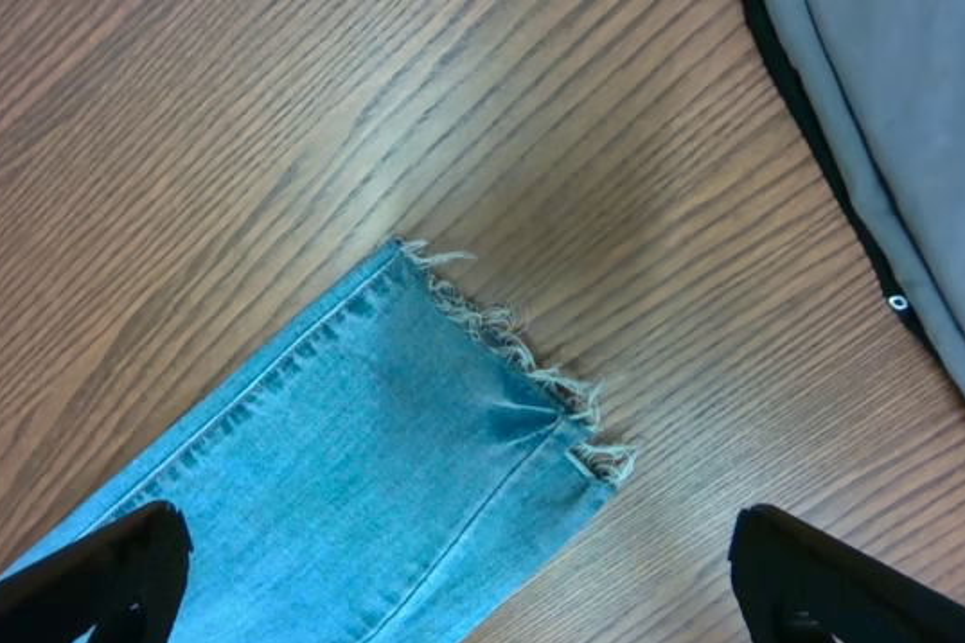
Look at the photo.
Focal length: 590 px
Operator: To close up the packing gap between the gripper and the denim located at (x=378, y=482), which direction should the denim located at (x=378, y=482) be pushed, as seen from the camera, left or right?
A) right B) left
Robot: A
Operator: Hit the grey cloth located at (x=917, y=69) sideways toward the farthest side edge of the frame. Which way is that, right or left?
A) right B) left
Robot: B
